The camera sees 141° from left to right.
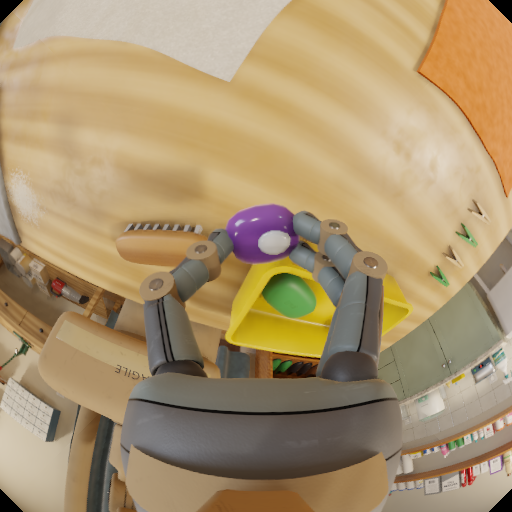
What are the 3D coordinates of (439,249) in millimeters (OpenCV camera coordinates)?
(262, -9, 217)

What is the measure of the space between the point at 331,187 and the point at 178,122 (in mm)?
148

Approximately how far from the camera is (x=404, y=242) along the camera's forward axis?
0.699ft

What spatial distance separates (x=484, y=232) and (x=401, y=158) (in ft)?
0.790

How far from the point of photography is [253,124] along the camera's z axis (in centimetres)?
14.5

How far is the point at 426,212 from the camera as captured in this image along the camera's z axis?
0.603 feet

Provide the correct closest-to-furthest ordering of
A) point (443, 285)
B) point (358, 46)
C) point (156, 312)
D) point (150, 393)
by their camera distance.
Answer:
point (150, 393) < point (156, 312) < point (358, 46) < point (443, 285)

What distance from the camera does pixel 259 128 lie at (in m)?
0.147

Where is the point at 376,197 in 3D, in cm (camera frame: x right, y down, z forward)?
(12.1, -5.9, 18.0)

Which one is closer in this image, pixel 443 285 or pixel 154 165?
pixel 154 165

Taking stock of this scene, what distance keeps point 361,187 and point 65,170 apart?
12.87 inches

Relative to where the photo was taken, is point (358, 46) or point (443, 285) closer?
point (358, 46)

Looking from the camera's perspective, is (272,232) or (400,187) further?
(400,187)

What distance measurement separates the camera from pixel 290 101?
131 millimetres

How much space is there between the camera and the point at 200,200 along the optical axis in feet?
0.625

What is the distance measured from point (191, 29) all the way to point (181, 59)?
29mm

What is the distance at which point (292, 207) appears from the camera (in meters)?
0.193

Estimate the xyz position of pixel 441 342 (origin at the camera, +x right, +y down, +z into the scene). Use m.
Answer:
(1.376, 0.642, 1.015)

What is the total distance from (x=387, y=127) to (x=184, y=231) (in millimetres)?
214

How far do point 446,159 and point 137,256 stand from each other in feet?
1.150

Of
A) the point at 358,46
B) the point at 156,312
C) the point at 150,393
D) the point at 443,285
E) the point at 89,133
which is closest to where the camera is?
the point at 150,393

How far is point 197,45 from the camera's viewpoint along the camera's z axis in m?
0.098

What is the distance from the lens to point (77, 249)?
0.766 feet
